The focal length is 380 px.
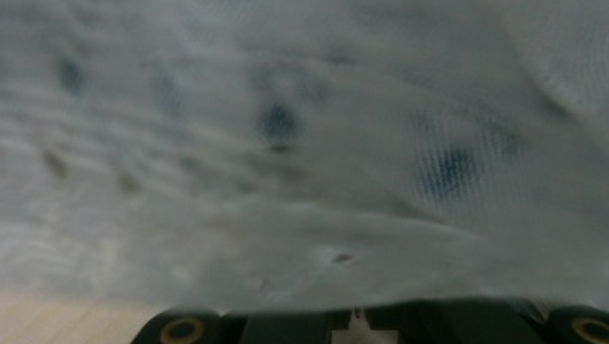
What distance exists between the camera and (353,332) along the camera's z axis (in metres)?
0.084

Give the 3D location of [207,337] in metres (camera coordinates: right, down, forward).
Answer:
(-0.014, 0.025, 0.056)

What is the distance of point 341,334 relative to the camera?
0.274 feet

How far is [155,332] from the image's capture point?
0.057 m

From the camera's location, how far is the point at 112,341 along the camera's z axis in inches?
3.32

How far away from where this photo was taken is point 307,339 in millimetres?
53

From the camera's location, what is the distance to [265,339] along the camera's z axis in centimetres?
5.4

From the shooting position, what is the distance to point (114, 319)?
3.15 inches

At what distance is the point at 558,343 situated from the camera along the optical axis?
55mm

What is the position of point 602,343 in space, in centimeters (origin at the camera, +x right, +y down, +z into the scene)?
(4.4, 2.5, 5.3)

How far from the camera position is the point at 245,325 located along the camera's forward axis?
0.062 meters
